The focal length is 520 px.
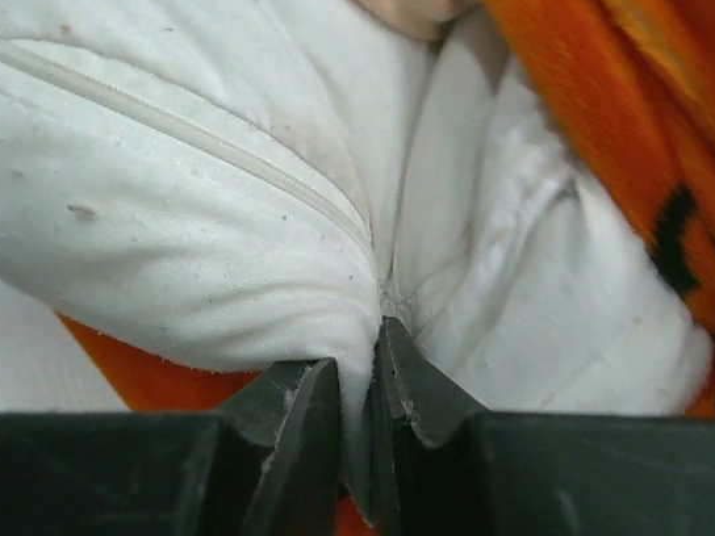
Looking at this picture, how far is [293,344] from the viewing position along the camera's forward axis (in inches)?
4.21

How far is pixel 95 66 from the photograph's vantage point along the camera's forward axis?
11.5 centimetres

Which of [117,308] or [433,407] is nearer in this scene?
[433,407]

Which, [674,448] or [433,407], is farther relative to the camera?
[433,407]

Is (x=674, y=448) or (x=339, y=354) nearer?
(x=674, y=448)

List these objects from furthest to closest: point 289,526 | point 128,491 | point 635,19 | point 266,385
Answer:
point 635,19
point 266,385
point 289,526
point 128,491

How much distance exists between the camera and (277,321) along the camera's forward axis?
0.11 m

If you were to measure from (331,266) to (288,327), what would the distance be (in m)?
0.02

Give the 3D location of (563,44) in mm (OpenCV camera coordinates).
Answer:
(66, -72, 163)

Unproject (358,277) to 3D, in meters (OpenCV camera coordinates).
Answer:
(0.000, 0.002, 0.125)

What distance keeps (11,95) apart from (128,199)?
0.03m

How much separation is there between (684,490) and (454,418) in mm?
45

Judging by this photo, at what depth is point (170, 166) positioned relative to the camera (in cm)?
11.2

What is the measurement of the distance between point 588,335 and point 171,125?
0.11 m

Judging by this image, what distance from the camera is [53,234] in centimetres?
11.3

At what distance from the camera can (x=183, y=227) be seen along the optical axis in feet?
0.37

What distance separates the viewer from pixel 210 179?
0.11 m

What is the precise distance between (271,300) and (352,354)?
2.1cm

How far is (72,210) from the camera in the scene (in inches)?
4.39

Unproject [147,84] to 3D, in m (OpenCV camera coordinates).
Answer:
(-0.047, -0.041, 0.117)

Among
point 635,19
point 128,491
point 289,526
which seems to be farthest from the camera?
point 635,19

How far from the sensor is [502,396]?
12.5 centimetres
